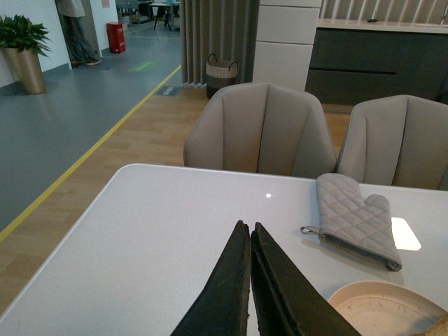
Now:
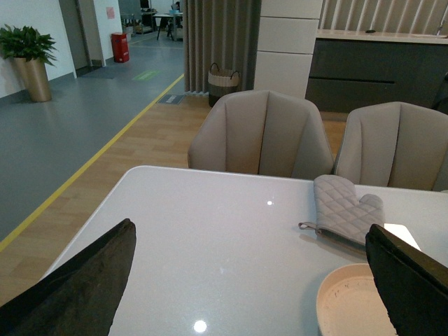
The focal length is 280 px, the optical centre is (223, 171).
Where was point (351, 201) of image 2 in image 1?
[356, 203]
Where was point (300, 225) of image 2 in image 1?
[302, 229]
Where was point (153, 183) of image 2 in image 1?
[146, 182]
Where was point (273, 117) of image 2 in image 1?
[273, 112]
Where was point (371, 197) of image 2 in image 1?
[377, 198]
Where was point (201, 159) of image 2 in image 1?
[198, 155]
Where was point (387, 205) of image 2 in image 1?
[393, 206]
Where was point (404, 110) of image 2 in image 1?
[411, 103]
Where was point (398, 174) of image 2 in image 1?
[404, 171]
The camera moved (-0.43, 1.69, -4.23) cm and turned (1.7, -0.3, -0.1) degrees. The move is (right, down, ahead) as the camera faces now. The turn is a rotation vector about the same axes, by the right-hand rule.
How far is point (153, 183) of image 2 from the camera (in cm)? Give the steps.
Same point in image 1: (146, 182)
Lens distortion: small
Corrected for the turn = (146, 182) rotated by (-1.7, 0.3, 0.1) degrees = (147, 190)
Shift in y = 190 - 183 = 7 px, too small to triangulate
Estimated depth ≈ 76.3 cm
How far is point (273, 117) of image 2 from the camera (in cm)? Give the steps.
Same point in image 1: (273, 112)
Lens distortion: small
Corrected for the turn = (273, 112) rotated by (-1.7, 0.3, 0.1) degrees = (274, 121)
Shift in y = 121 - 117 = 4 px, too small to triangulate
Estimated depth ≈ 90.3 cm
